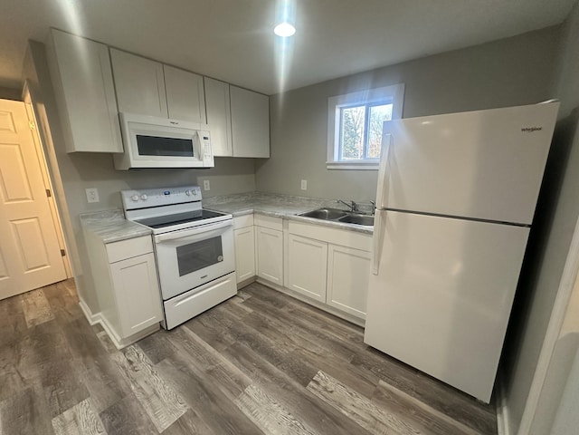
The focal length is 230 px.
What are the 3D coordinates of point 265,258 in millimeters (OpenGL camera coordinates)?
(-271, -465, -2654)

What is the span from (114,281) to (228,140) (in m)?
1.75

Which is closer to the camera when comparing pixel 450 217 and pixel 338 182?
pixel 450 217

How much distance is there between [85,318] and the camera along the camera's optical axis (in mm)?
2188

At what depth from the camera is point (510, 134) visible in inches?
43.4

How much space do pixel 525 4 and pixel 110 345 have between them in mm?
3528

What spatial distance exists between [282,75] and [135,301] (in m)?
2.42

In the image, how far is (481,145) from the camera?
3.84 ft

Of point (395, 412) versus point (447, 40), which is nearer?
point (395, 412)

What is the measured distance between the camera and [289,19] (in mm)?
1464

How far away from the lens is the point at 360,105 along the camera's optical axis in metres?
2.39

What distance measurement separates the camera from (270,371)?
164 cm

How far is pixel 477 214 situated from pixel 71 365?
9.15ft

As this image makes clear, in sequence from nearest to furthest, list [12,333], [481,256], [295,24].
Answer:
[481,256] < [295,24] < [12,333]

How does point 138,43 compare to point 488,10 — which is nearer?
point 488,10

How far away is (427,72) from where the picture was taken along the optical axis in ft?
6.41

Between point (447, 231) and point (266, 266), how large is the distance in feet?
6.02

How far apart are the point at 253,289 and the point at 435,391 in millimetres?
1827

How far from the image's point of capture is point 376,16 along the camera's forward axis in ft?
4.69

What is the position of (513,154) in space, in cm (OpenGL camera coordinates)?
(106, 30, -111)

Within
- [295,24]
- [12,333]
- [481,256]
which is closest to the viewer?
[481,256]

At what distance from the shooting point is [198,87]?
2.32 m

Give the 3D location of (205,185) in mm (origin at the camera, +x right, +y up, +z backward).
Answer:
(-1016, 390, -2852)
